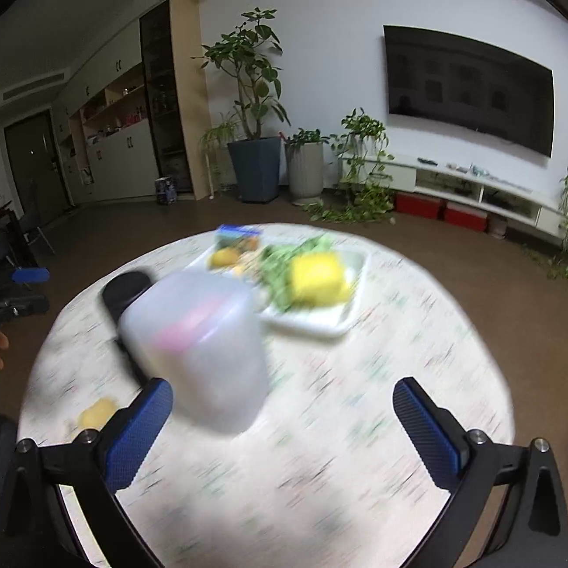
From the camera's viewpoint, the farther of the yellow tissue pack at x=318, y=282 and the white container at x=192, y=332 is the yellow tissue pack.
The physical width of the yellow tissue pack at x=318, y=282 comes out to 2.7 inches.
